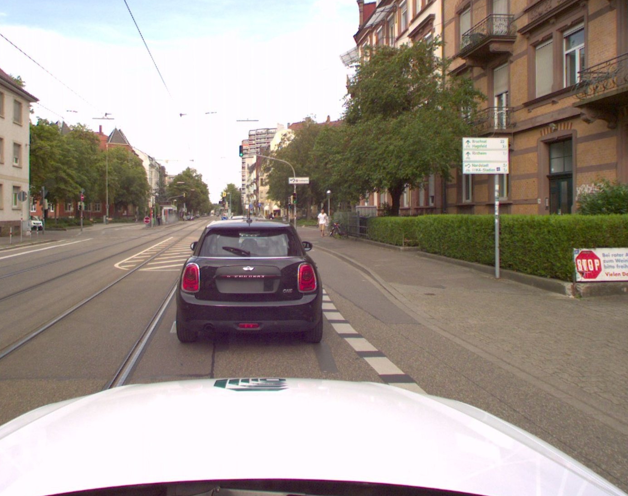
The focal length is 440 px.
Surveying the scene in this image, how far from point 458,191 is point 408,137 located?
6.35 metres

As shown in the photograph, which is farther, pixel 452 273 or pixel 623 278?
pixel 452 273

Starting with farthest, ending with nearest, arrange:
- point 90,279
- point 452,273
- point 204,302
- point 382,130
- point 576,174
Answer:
point 382,130
point 576,174
point 452,273
point 90,279
point 204,302

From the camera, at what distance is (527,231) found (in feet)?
30.5

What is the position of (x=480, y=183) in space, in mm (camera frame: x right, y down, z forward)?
(7252, -2948, 21054)

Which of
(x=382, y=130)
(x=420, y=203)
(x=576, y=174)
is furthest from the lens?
(x=420, y=203)

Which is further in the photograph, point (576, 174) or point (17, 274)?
point (576, 174)

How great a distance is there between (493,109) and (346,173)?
6214 millimetres

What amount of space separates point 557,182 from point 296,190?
3626 cm

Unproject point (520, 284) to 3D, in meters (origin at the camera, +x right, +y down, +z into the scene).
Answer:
(3.91, 0.65, 9.48)

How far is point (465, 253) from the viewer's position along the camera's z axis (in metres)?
11.9

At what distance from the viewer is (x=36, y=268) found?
1140cm

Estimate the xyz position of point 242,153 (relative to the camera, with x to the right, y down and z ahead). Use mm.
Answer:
(-5376, -6924, 31533)

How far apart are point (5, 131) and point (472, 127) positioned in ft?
92.5

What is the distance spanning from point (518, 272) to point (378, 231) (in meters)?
9.53

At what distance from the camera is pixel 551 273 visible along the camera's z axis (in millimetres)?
8904

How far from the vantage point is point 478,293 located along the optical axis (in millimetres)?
8827

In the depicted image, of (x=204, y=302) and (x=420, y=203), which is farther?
(x=420, y=203)

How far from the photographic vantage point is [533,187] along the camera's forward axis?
58.6 feet

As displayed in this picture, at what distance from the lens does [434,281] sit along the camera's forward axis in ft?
33.2

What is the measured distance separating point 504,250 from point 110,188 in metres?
68.2

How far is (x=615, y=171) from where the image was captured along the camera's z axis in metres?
14.5

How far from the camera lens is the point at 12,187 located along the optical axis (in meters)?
27.6
